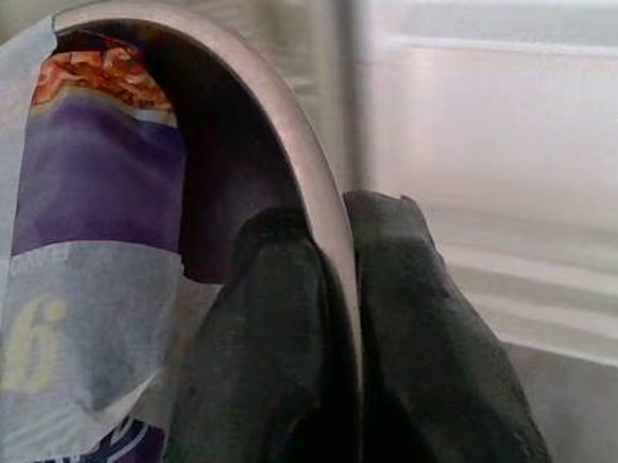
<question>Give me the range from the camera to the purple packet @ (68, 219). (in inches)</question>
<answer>3.9</answer>
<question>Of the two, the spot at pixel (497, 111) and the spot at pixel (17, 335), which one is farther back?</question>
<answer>spot at pixel (497, 111)</answer>
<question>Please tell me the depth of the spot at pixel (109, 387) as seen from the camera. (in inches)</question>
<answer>3.5</answer>
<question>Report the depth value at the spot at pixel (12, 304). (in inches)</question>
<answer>3.8</answer>
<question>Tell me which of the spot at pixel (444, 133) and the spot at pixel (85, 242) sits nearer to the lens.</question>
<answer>spot at pixel (85, 242)</answer>
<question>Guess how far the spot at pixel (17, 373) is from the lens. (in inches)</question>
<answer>3.6</answer>
